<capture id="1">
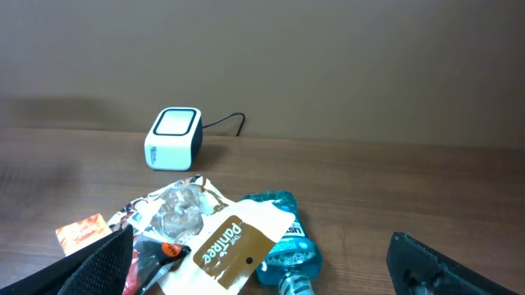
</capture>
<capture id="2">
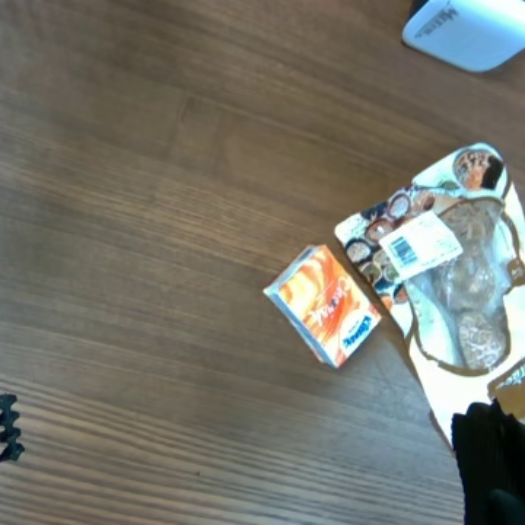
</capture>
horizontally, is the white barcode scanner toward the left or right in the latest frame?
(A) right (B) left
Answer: A
